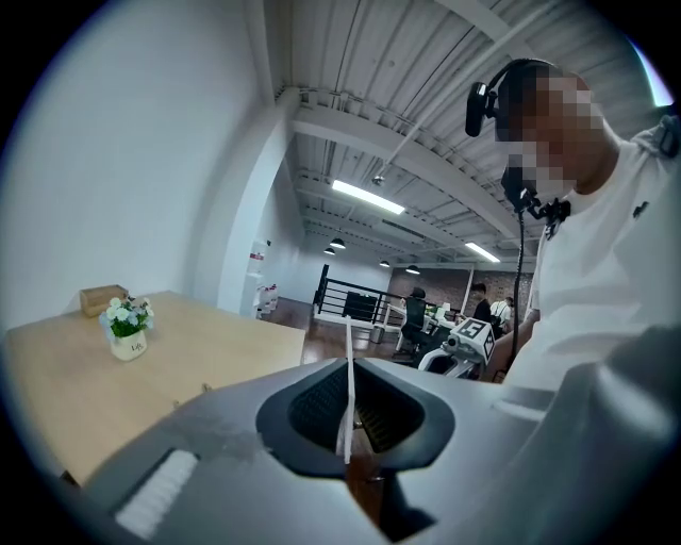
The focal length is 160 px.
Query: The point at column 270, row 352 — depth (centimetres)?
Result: 60.2cm from the camera.
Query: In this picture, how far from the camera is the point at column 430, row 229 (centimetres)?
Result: 336.6cm, roughly.
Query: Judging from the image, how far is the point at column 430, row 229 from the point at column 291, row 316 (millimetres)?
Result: roughly 3618mm
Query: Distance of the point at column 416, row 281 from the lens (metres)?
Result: It's about 4.707m away.
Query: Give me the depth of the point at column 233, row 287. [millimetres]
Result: The camera is 1345mm from the point at column 233, row 287.
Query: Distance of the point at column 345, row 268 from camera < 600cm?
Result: yes
